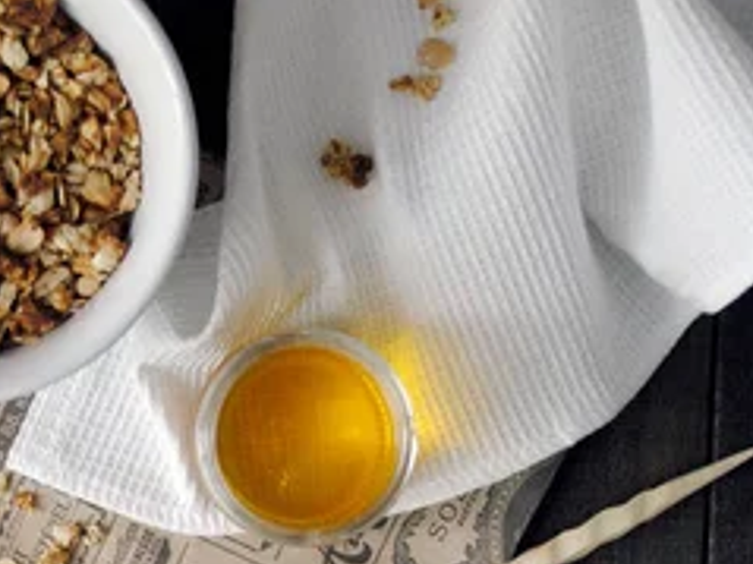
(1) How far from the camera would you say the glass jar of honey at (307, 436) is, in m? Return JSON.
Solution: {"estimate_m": 0.816}
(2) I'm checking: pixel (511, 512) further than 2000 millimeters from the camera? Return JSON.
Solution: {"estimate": false}
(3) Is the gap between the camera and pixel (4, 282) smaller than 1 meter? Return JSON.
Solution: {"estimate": true}
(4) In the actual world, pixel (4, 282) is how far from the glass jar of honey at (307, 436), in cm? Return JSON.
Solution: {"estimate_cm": 10.8}
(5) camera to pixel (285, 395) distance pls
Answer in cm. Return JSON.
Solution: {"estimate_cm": 81.3}
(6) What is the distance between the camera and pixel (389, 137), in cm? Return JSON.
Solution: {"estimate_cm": 81.4}
